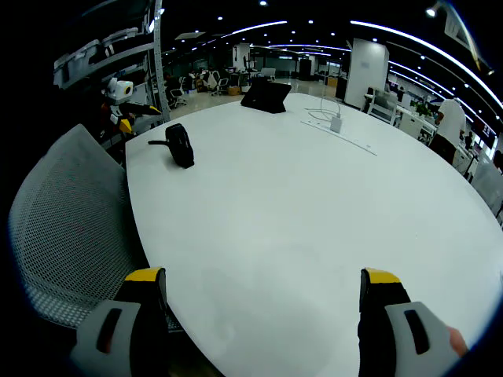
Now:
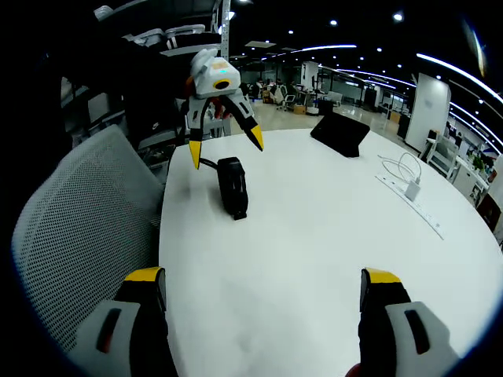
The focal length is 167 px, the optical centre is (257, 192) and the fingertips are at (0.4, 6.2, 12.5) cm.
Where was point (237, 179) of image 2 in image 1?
[182, 136]
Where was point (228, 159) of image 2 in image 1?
[172, 126]
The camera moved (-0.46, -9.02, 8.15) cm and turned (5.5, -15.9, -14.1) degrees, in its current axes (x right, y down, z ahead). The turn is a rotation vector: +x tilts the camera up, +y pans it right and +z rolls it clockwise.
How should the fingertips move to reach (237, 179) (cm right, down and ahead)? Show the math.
Same point in image 1: (182, 136)
Lens distortion: too large to triangulate
Depth: about 27.6 cm
Right of the camera = (x - centre x) * depth / focal length = (237 - 257) * 27.6 / 167 = -3.3 cm
Down from the camera = (y - centre y) * depth / focal length = (179 - 192) * 27.6 / 167 = -2.1 cm
From the fingertips = (right, down, depth) - fingertips = (-3.3, -2.1, 27.6) - (0.4, 6.2, 12.5) = (-3.7, -8.3, 15.1) cm
Between the fingers? no
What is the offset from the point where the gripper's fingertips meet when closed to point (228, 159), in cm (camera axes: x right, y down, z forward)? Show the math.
Same point in image 1: (172, 126)
Lens distortion: too large to triangulate
Depth: about 29.7 cm
Right of the camera: about -5.4 cm
Down from the camera: about -6.0 cm
From the fingertips = (right, down, depth) - fingertips = (-5.4, -6.0, 29.7) - (0.4, 6.2, 12.5) = (-5.8, -12.2, 17.2) cm
Between the fingers? no
